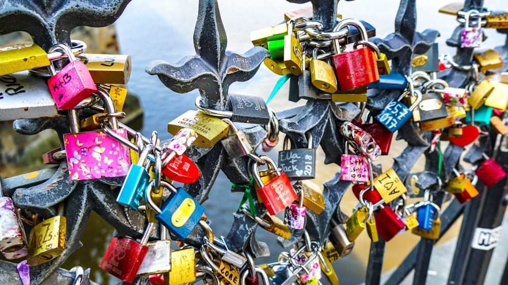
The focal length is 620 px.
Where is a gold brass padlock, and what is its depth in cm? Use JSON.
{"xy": [47, 239], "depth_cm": 54.0}
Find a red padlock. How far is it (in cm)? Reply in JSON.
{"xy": [355, 59], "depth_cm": 65.1}
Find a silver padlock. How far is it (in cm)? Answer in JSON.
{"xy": [157, 255], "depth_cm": 59.5}
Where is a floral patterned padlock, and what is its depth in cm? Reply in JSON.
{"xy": [98, 150], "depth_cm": 53.0}
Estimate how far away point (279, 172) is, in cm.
64.2
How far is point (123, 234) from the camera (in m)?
0.604
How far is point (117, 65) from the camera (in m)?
0.527
